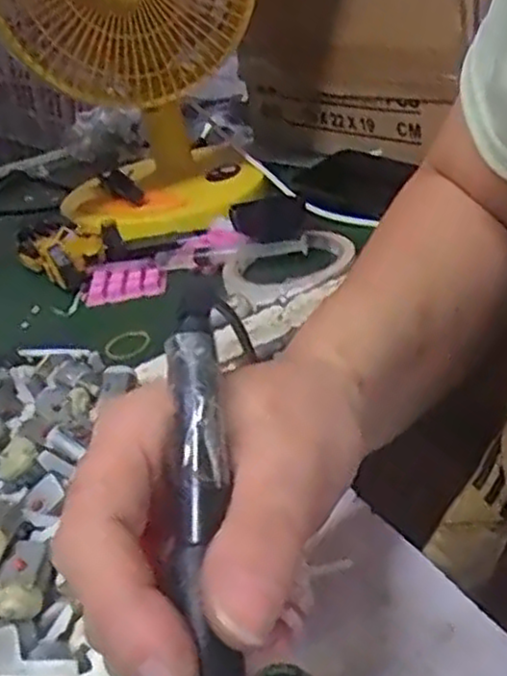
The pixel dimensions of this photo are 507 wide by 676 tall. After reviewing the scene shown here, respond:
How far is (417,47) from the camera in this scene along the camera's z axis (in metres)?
0.61

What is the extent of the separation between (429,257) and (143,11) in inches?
14.88

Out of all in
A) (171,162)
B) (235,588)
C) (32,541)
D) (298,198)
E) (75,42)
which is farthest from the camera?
(171,162)

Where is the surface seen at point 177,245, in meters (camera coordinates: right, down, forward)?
(-0.060, -0.074, 0.607)

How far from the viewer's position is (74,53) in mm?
562

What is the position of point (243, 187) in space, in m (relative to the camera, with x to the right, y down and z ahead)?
(-0.009, -0.137, 0.690)

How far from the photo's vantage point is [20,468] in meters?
0.35

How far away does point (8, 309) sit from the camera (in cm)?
60.8

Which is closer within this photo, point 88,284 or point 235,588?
point 235,588

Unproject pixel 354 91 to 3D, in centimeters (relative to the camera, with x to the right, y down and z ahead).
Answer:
(9.2, -22.5, 68.0)

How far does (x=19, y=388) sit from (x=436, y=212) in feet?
0.82

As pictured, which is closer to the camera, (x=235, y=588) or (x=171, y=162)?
(x=235, y=588)

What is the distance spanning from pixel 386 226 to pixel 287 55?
0.47 meters

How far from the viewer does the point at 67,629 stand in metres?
0.31

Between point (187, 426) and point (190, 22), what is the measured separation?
0.48m

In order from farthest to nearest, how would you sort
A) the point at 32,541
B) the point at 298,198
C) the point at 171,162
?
1. the point at 171,162
2. the point at 298,198
3. the point at 32,541

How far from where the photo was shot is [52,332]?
0.57 metres

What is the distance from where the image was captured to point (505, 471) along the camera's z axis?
0.65 m

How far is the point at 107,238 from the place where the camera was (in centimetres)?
60.3

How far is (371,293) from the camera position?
0.31 m

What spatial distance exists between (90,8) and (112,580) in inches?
19.75

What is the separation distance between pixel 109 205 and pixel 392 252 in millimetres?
373

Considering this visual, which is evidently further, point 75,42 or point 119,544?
point 75,42
